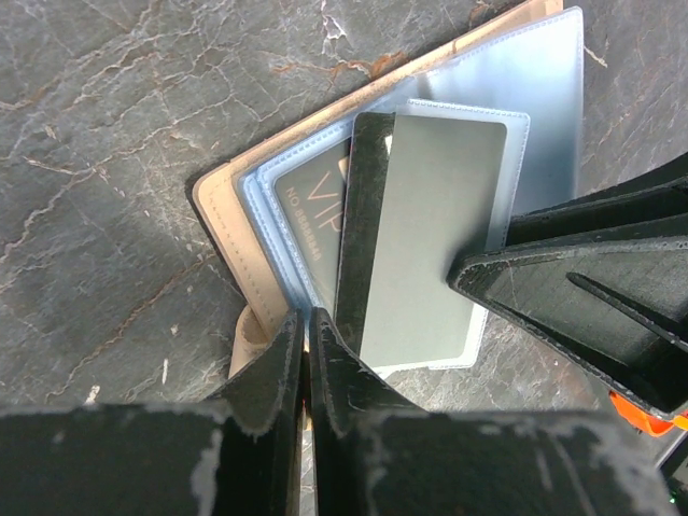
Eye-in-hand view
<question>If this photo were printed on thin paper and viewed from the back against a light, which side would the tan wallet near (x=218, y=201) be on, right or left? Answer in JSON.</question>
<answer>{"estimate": "right"}</answer>
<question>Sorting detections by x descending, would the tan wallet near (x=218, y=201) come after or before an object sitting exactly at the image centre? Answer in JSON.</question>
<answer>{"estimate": "after"}</answer>
